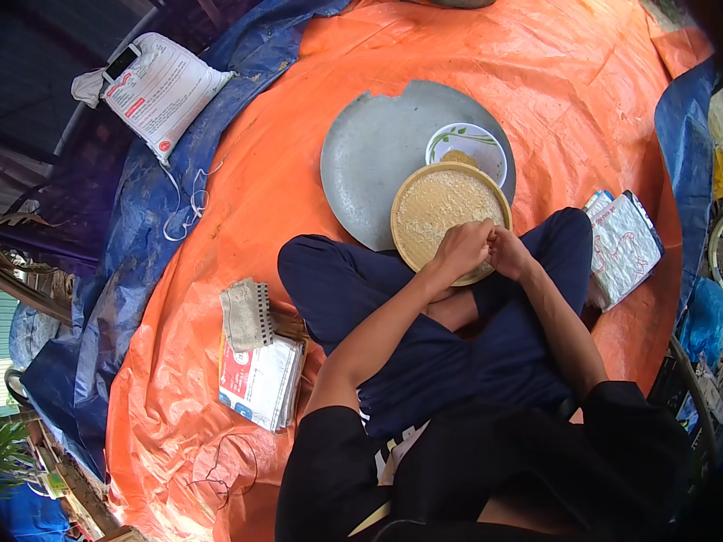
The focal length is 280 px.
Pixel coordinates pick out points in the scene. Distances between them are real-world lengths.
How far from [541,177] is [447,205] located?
0.31 metres

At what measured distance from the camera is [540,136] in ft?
1.95

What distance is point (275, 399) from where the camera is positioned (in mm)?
608

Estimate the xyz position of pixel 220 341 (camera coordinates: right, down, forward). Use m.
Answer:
(-0.391, 0.203, 0.690)

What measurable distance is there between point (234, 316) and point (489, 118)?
0.84 metres

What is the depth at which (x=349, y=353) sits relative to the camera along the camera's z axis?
1.298ft

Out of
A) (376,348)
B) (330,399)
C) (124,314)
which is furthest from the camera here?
(124,314)

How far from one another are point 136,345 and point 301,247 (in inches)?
30.80

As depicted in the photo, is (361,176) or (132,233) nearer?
(361,176)

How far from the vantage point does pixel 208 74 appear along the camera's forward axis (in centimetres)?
68.8

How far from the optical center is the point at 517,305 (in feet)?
1.53

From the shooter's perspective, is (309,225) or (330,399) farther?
(309,225)

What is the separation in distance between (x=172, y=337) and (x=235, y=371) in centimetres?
29.3

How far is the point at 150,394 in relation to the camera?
0.74m

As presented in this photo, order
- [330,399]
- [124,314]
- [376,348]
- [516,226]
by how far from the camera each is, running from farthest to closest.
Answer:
[124,314] → [516,226] → [376,348] → [330,399]

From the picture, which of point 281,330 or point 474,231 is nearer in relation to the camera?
point 474,231

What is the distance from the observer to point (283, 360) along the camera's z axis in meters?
0.61

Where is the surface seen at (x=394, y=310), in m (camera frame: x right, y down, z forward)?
(0.050, 0.061, 0.419)

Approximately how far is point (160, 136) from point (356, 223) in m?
0.78

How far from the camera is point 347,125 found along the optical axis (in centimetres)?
66.4

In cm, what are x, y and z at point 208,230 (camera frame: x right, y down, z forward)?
(-48.8, -12.7, 78.9)

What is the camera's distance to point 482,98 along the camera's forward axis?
0.62 meters

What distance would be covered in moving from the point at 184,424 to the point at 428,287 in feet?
3.06
